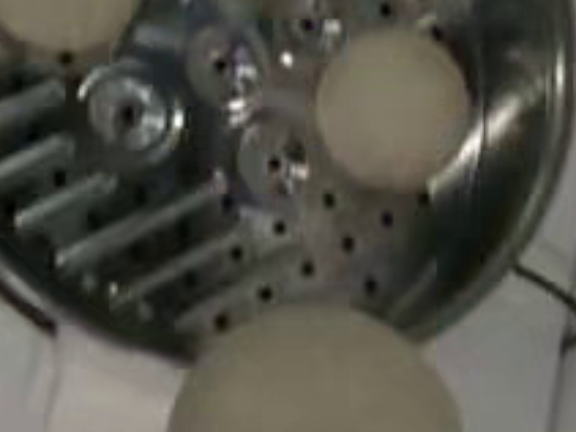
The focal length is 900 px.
Input: Please report the distance between the lens and the point at (x=421, y=31).
Output: Estimated at 458 millimeters.
Input: What's the distance to the point at (x=186, y=20) from the camera position?
Output: It's 425 millimeters away.
Input: I want to know how far the point at (x=206, y=39) is from the camera.
Output: About 426 millimeters.
Input: How far from the camera would you say the point at (x=197, y=83) is?
Output: 421 millimeters from the camera.
Input: depth from camera for the point at (x=323, y=263)
Output: About 427 millimeters.
Input: How far apart are the point at (x=206, y=39) and the point at (x=421, y=31) in real space, point to point?
Output: Around 111 millimeters, point to point.
